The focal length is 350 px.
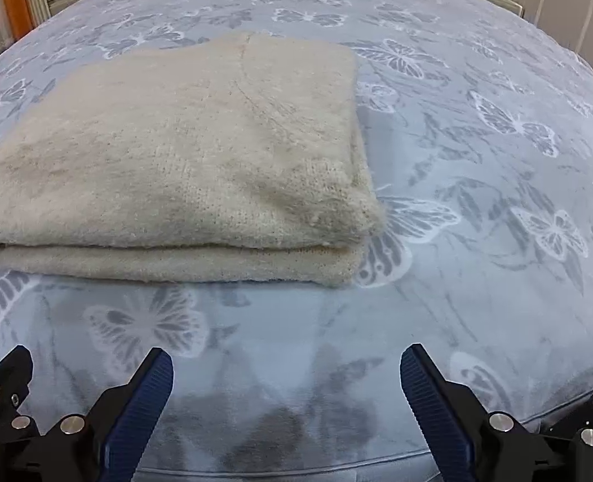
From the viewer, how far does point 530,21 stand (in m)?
1.550

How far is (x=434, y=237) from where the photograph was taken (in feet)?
0.661

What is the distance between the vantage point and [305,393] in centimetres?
14.7

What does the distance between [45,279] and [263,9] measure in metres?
0.608

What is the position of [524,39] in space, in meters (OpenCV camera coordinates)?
(0.613, -0.552, 0.671)

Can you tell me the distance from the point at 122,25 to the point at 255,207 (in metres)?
0.668

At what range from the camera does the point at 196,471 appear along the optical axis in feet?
0.406

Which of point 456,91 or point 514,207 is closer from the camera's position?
point 514,207

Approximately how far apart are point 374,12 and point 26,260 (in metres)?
0.704

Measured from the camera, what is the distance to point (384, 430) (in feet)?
0.450

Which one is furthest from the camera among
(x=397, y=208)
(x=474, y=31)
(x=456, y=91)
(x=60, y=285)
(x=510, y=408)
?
(x=474, y=31)

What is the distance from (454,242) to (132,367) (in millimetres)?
194

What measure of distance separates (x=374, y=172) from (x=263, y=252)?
112mm

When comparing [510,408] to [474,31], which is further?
[474,31]

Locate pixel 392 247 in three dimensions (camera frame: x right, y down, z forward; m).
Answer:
(0.055, 0.003, 0.194)

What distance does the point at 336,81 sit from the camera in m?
0.201

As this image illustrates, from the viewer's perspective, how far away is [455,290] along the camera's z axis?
180 mm

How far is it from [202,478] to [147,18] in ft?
2.481

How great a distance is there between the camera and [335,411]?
142 mm

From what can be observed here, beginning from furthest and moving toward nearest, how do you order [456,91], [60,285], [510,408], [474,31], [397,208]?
1. [474,31]
2. [456,91]
3. [397,208]
4. [60,285]
5. [510,408]

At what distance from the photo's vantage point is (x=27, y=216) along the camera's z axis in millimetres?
143

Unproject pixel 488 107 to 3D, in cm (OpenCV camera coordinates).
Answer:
(22.0, -15.5, 33.4)

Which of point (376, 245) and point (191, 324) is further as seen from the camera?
point (376, 245)
